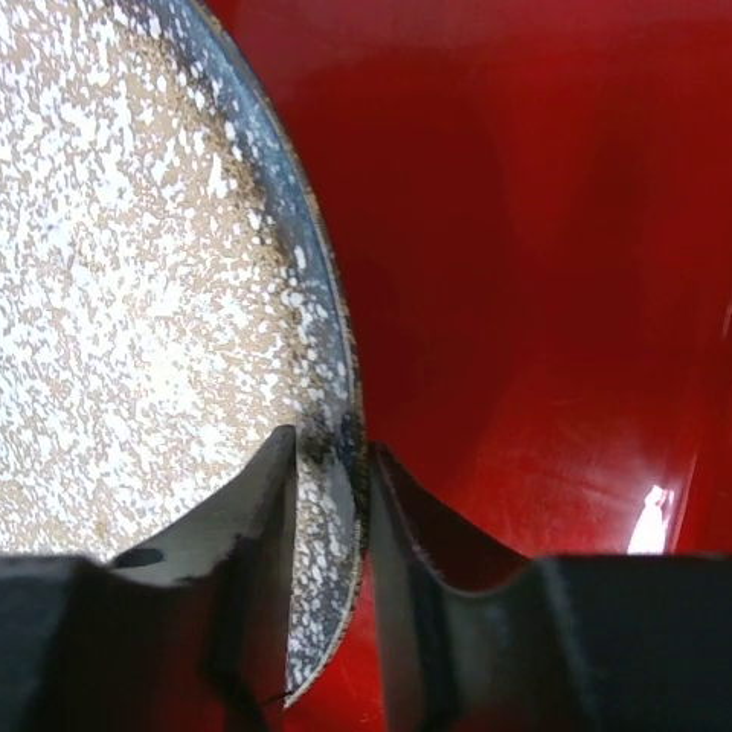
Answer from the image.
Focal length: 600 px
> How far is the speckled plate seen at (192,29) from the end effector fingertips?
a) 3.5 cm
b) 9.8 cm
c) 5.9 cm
b)
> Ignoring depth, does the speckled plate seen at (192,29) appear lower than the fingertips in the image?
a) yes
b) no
b)
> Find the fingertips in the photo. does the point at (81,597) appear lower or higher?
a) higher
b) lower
b)
